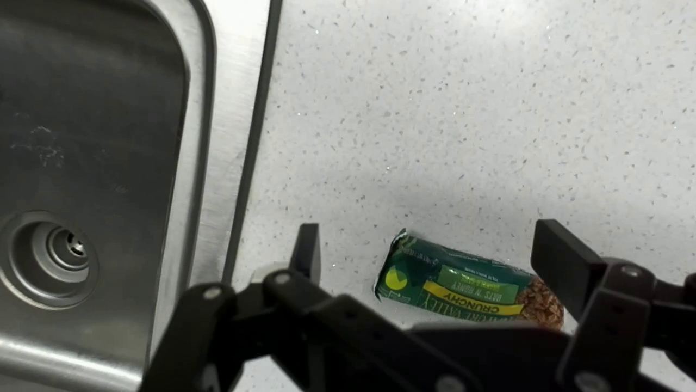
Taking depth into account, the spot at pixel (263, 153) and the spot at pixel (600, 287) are 20cm apart.
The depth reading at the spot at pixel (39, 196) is 41cm.
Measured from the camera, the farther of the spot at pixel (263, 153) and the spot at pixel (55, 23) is the spot at pixel (55, 23).
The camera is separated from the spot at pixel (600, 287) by 10cm.
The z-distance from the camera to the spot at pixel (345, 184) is 26cm.
